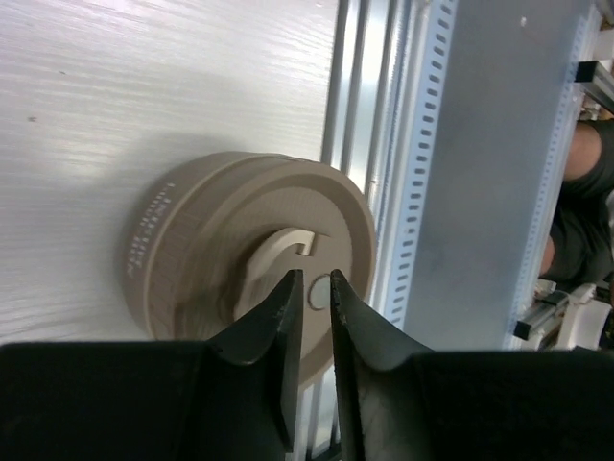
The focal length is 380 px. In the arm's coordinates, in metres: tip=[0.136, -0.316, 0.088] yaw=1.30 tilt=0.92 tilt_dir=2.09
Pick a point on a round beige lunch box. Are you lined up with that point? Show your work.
Round beige lunch box: at (233, 220)
Where the gripper would land, going straight down: (286, 267)
Gap right in the image ≈ -0.022 m
Gap up in the image ≈ 0.025 m
Image right, in the arm's axes = (cos(yaw), sin(yaw)) = (cos(1.30), sin(1.30)) = (0.267, 0.964)
Image up, in the arm's axes = (-sin(yaw), cos(yaw)) = (-0.964, 0.267)
Move = gap right * image right + gap up * image up = -0.022 * (0.267, 0.964) + 0.025 * (-0.964, 0.267) = (-0.030, -0.015) m
New position = tip + move = (0.136, -0.316) + (-0.030, -0.015) = (0.106, -0.331) m
Length of the move = sqrt((-0.030)^2 + (-0.015)^2) = 0.034 m
Lined up (within 0.02 m)? 0.034 >= 0.02, so no
